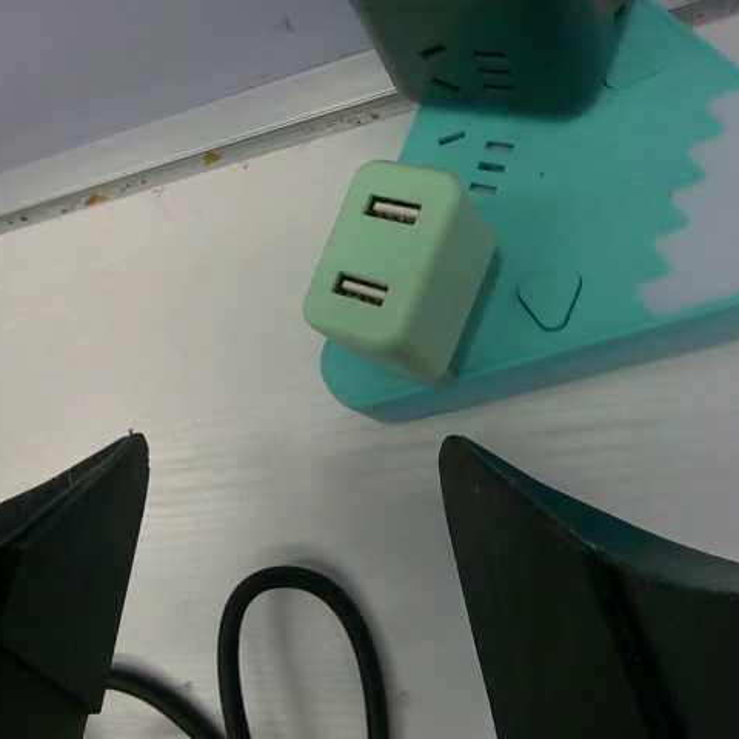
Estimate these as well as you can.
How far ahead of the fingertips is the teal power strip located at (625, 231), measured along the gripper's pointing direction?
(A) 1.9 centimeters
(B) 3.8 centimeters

(B)

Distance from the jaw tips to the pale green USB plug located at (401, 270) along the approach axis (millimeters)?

12 millimeters.

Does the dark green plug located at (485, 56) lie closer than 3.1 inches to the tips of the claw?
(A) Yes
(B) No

(B)

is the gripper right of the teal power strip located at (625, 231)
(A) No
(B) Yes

(A)

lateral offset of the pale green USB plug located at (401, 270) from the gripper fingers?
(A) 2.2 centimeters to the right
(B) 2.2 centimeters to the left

(A)

